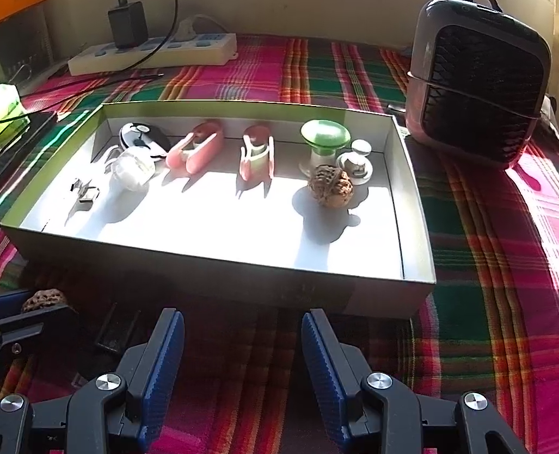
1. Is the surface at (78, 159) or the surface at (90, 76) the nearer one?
the surface at (78, 159)
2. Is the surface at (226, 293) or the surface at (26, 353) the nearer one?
the surface at (26, 353)
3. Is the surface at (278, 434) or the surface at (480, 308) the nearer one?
the surface at (278, 434)
